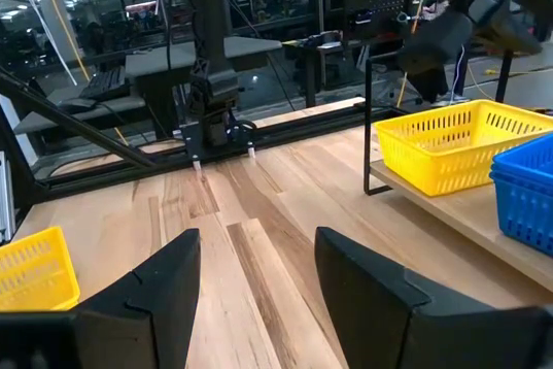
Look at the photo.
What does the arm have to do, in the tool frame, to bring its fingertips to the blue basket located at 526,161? right 9.4 in / down 0.9 in / forward 6.8 in
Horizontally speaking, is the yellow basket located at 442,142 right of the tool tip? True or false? true
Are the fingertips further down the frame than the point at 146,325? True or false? false
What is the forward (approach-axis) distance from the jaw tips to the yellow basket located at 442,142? 13.5 in
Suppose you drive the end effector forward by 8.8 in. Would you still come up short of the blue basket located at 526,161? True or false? false
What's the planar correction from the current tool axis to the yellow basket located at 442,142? right 10.8 in / down 1.9 in
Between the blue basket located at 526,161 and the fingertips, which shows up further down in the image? the fingertips
